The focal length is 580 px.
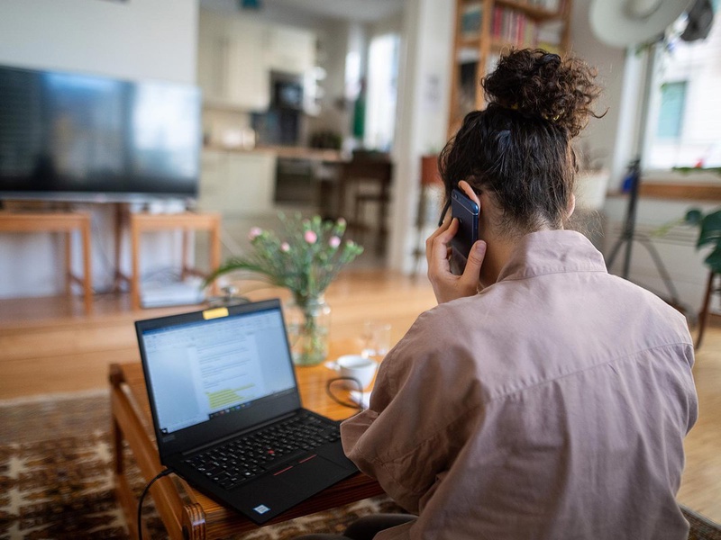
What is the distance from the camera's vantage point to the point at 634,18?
3.04 meters

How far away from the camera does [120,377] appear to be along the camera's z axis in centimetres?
145

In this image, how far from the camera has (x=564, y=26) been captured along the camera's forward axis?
437 centimetres

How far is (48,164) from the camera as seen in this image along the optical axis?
3031mm

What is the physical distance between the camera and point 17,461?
1665 millimetres

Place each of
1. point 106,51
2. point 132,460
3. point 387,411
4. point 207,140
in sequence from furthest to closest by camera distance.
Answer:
point 207,140 > point 106,51 > point 132,460 > point 387,411

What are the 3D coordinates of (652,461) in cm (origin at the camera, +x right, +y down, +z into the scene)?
(32, 21, 62)

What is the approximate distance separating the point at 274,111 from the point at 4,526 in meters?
6.50

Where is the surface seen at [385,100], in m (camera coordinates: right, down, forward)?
(0.30, -2.07, 7.02)

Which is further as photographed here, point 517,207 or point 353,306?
point 353,306

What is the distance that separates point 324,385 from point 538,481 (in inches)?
33.3

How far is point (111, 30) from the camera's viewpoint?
321 centimetres

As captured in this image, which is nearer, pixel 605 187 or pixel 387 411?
pixel 387 411

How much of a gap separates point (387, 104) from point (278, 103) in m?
1.32

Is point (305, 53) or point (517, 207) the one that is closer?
point (517, 207)

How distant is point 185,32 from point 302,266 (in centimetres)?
257

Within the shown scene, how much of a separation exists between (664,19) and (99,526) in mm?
3233

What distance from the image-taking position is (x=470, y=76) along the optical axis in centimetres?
448

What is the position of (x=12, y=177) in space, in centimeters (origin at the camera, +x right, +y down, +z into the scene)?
(-179, -47, 296)

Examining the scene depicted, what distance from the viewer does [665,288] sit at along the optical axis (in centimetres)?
380

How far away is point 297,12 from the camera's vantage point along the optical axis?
23.2 feet

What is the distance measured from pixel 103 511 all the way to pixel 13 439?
1.73 ft

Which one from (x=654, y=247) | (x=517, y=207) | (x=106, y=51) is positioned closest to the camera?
(x=517, y=207)
